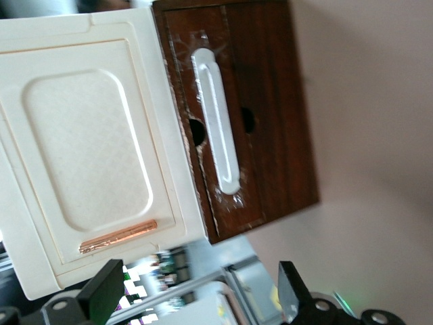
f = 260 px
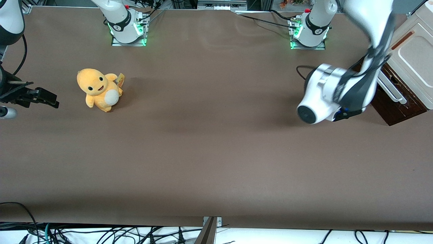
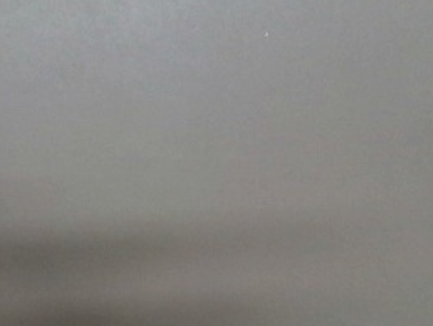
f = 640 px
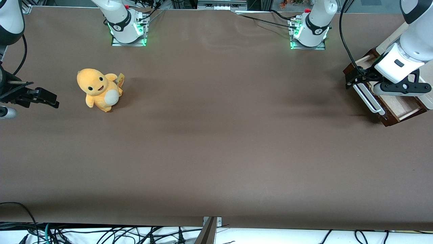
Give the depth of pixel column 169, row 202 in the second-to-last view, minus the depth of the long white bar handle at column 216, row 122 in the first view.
7.5 inches
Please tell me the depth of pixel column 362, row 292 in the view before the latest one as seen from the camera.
23.6 inches
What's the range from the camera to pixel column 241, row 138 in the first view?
15.7 inches
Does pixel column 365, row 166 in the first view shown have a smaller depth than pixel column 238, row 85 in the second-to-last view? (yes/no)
Yes
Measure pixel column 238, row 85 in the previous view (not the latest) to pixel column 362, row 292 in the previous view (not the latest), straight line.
8.6 inches
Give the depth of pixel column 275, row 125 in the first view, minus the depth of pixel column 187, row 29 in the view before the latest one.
-4.9 inches
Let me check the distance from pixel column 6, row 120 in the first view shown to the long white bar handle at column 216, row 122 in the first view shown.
10.0 inches
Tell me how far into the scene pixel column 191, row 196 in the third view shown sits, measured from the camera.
22.3 inches
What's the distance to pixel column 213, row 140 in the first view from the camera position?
14.8 inches
